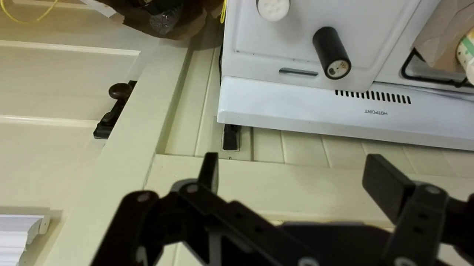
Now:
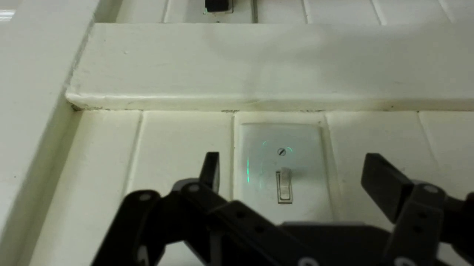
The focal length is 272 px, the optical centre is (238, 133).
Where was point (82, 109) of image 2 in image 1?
hidden
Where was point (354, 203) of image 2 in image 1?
out of view
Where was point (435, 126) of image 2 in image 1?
hidden
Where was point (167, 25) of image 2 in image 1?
[200, 159]
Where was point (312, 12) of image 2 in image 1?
[287, 154]
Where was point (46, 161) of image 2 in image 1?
hidden
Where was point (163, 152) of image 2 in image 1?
hidden
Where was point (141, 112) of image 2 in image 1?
hidden
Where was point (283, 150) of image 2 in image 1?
hidden
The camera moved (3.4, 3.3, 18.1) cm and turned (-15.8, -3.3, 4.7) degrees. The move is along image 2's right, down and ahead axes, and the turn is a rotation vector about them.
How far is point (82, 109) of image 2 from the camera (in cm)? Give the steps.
Match in image 1: hidden, so can't triangulate
Estimated depth ≈ 24.7 cm
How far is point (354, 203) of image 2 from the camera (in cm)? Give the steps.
Match in image 1: out of view, so can't triangulate
Estimated depth ≈ 20.6 cm
